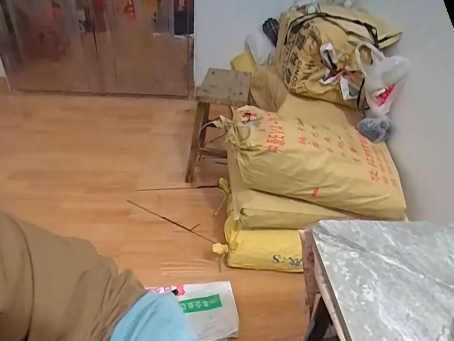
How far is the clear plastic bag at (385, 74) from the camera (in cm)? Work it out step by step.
Edges: (374, 46), (374, 114)
Real size ≈ 26.8 cm
Size in pixels = 114 - 46 = 68 px
Focal length ≈ 340 px
Distance = focal length * real size / size in pixels = 340 * 26.8 / 68 = 134.0 cm
